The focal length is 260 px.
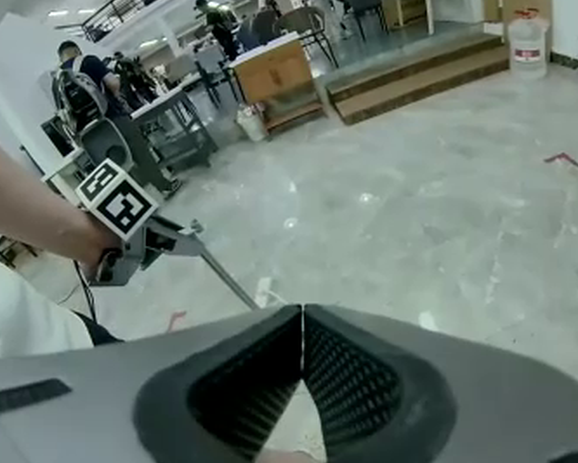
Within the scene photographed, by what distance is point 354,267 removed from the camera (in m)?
1.045

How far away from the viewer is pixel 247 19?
2110mm

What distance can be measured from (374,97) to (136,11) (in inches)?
230.34

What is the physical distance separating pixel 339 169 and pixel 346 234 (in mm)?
520

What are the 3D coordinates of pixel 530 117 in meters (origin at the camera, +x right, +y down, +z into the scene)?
(1.395, -0.601, 1.056)

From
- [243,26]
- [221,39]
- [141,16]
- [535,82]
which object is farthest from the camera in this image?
[141,16]

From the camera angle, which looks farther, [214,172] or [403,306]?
[214,172]

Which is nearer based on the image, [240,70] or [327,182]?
[327,182]

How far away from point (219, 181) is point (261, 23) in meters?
1.657

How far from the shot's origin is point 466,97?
56.59 inches

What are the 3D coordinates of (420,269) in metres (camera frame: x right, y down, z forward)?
(0.479, 0.153, 0.907)

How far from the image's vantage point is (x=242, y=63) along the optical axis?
1.739 meters

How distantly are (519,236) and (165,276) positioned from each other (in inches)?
69.48

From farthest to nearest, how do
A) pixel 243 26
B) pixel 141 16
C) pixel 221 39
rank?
pixel 141 16
pixel 221 39
pixel 243 26

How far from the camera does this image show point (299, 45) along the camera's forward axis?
1.647 metres

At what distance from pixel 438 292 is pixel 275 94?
181.8cm

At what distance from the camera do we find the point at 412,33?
2103 millimetres

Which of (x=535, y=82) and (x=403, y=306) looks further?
(x=535, y=82)

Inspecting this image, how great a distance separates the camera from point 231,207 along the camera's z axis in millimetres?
1739

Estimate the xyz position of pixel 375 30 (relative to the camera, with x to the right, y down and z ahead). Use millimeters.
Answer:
(1124, -2608, 2673)

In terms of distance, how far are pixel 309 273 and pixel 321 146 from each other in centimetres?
103.2

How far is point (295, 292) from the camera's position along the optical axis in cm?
109.4

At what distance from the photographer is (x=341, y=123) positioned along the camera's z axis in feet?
6.200
